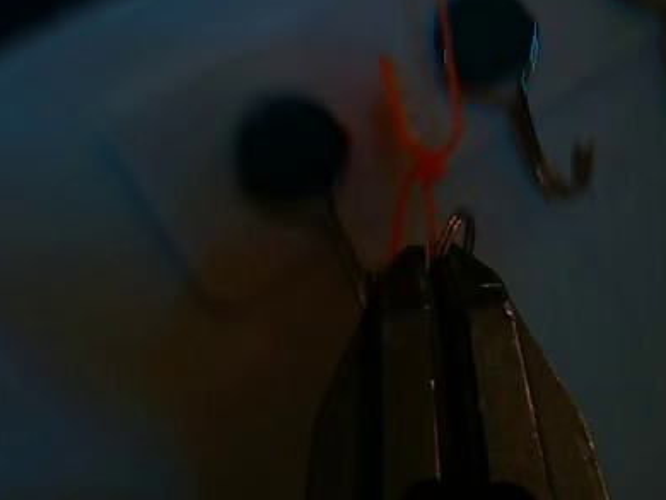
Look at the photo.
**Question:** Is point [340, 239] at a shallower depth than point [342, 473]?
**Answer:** No

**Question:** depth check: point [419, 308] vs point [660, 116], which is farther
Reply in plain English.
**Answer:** Point [660, 116] is further away.

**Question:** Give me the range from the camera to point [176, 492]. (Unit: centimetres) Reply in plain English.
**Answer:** 11.3 cm or so.

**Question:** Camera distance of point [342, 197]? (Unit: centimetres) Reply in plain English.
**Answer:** Its depth is about 11.4 cm.

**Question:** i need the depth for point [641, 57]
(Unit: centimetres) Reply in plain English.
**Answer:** 12.9 cm from the camera.

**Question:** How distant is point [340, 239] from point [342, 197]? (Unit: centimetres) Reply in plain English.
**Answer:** Around 0.7 cm, point to point.

